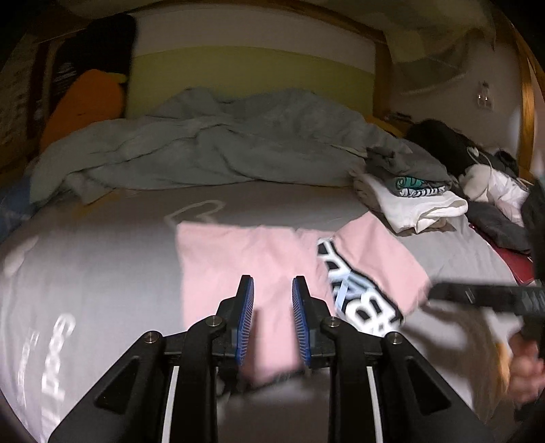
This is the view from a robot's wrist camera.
From this vantage point, how far off is pixel (409, 106)?
[A] 3544 mm
[B] 445 mm
[C] 889 mm
[D] 1775 mm
Answer: C
What is the true 3D distance from pixel (366, 294) to pixel (233, 166)?
[A] 259 mm
[B] 156 mm
[C] 93 mm
[D] 431 mm
Answer: D
What's nearer the camera in this picture, pixel (127, 301) or pixel (145, 210)?
[A] pixel (145, 210)
[B] pixel (127, 301)
Answer: B
